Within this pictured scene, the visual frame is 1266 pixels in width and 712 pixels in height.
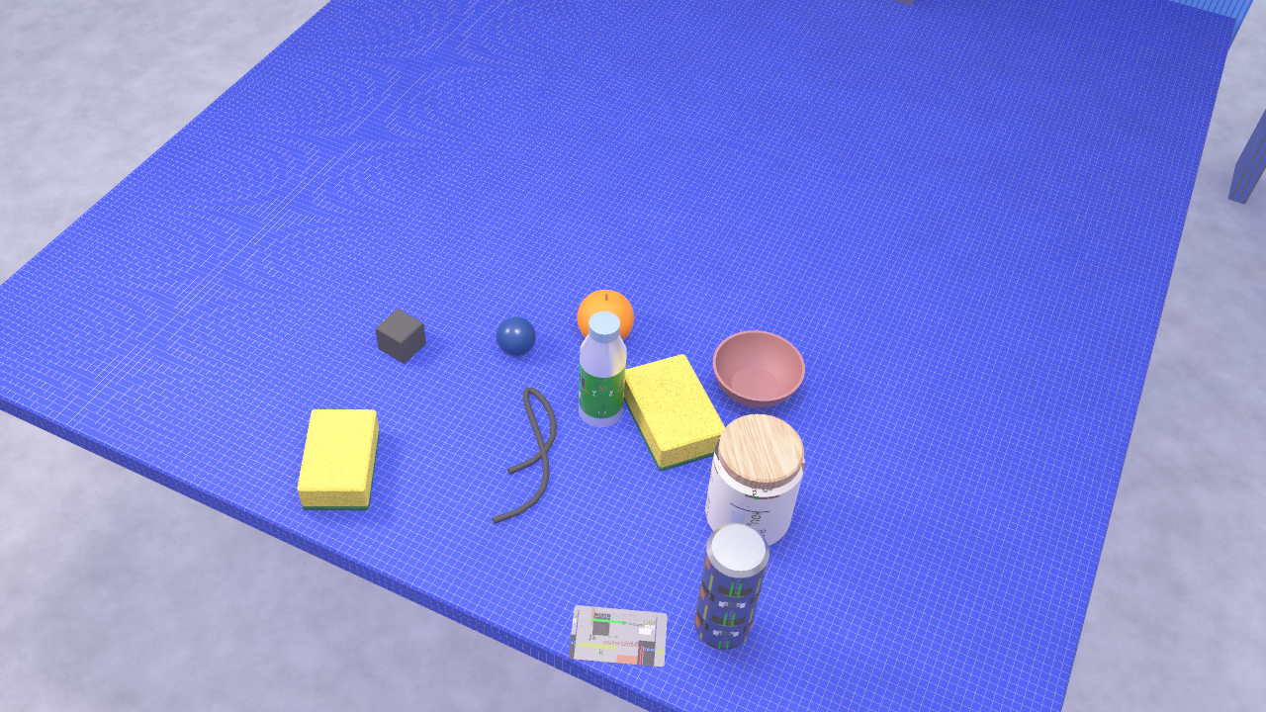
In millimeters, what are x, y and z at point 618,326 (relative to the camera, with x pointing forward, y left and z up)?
(1179, 14, 28)

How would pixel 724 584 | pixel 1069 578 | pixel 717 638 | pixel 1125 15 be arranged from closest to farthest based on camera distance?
pixel 724 584
pixel 717 638
pixel 1069 578
pixel 1125 15

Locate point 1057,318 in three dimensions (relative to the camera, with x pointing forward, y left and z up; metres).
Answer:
(1.402, -0.485, 0.042)

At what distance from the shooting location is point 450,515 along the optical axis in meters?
1.190

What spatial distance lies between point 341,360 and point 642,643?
45.6 cm

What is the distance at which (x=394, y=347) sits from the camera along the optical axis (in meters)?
1.300

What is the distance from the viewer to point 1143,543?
195.5 centimetres

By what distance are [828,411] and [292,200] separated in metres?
0.685

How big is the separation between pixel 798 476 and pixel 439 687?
2.728 feet

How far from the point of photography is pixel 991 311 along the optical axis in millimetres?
1404

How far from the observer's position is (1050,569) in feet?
3.881

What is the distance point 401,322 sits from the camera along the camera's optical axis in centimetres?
130.2

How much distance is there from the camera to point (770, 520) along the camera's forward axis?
3.747 feet

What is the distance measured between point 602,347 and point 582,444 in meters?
0.121

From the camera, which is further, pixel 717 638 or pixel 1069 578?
pixel 1069 578

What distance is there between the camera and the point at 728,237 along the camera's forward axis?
1.464m

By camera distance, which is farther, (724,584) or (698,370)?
(698,370)
